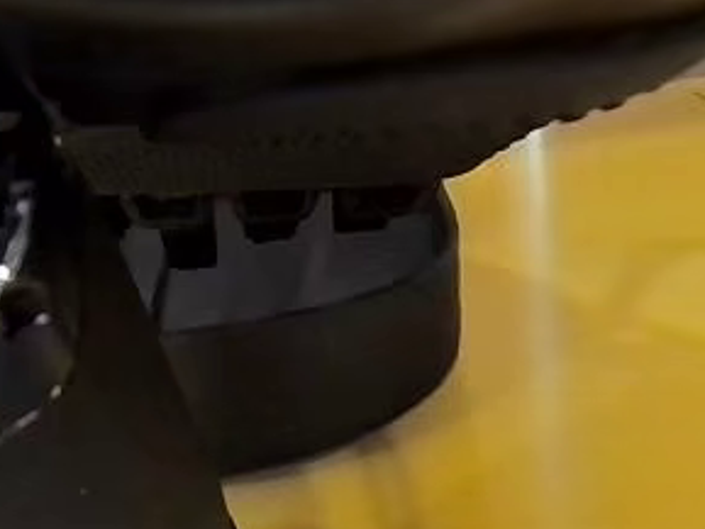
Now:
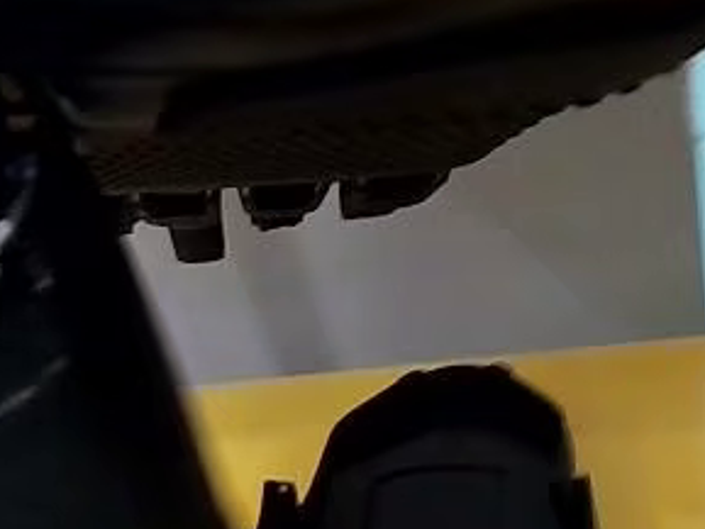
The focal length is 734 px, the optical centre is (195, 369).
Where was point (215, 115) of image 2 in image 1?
on the gripper
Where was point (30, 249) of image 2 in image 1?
on the gripper
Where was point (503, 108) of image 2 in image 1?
on the gripper
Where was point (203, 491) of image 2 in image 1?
on the gripper
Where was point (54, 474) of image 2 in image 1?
on the gripper
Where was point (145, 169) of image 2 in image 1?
on the gripper
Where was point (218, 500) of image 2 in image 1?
on the gripper
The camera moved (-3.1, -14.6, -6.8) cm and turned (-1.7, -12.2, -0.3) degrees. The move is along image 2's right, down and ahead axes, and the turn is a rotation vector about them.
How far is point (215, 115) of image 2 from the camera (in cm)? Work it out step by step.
Match in image 1: it moves with the camera, so can't triangulate
Estimated depth ≈ 6.4 cm
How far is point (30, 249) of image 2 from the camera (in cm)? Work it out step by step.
Match in image 1: it moves with the camera, so can't triangulate
Estimated depth ≈ 5.8 cm
